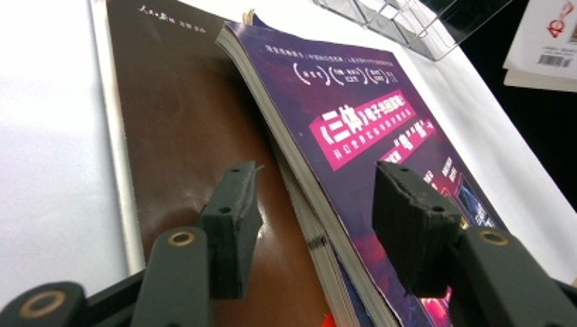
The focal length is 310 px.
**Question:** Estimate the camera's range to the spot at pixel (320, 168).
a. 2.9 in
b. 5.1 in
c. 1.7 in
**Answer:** b.

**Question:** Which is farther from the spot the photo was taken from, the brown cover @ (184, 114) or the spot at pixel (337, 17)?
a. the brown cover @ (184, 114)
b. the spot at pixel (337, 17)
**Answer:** b.

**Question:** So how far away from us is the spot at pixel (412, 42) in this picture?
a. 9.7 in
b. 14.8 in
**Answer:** b.

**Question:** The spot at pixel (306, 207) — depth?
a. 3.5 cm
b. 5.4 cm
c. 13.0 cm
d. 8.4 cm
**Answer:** c.

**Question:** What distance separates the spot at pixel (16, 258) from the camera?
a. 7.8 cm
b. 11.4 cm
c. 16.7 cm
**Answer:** a.

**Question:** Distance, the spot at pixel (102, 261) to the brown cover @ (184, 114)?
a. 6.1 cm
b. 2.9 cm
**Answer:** a.

